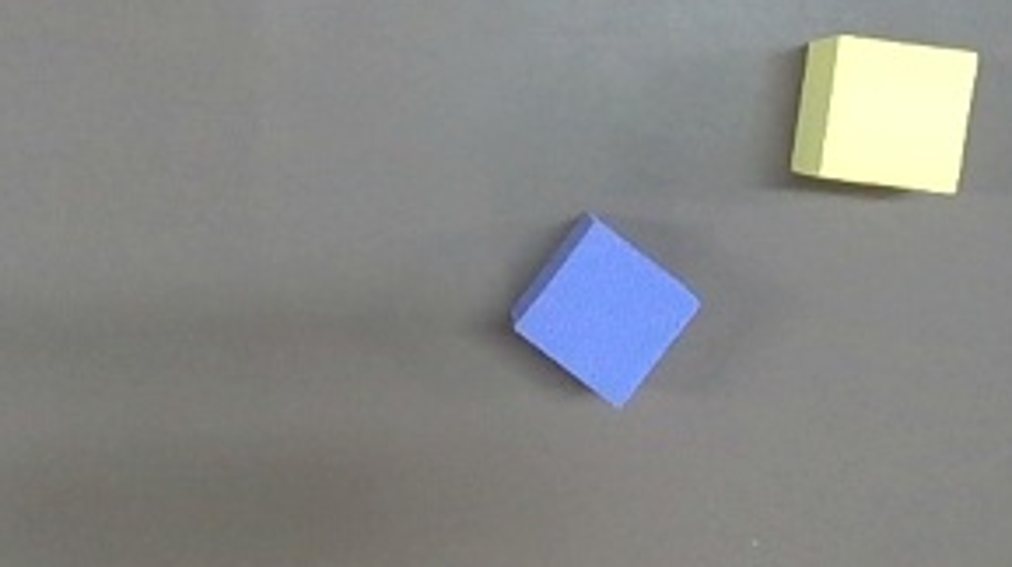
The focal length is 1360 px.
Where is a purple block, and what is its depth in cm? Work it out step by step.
Location: (604, 306)
Endpoints: (545, 266), (659, 353)
Size in pixels = √((659 - 545)² + (353 - 266)²) = 143 px
Real size ≈ 6.3 cm
Distance from the camera = focal length × real size / size in pixels = 1360 × 6.3 / 143 = 59.9 cm
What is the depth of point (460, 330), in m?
0.659
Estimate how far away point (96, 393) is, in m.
0.668
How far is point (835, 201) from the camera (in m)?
0.646
